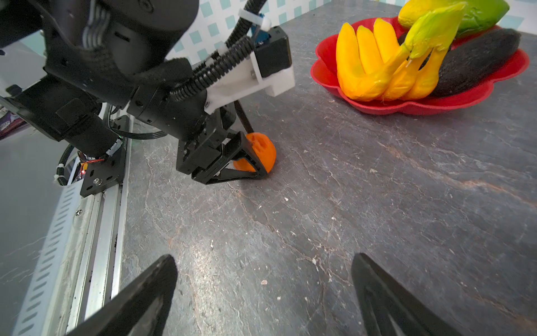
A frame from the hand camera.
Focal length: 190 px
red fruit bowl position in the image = (378, 109)
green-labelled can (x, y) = green-labelled can not visible
